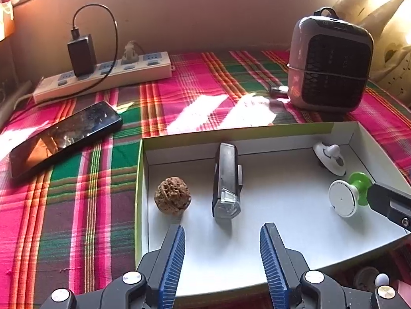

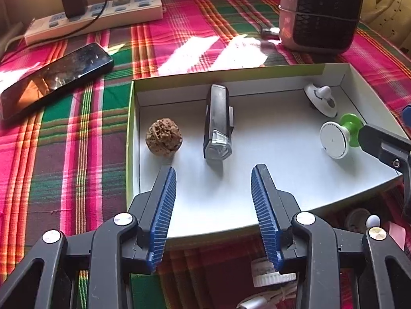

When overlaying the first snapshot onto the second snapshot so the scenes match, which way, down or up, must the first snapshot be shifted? Up
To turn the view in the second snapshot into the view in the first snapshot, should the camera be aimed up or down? Up
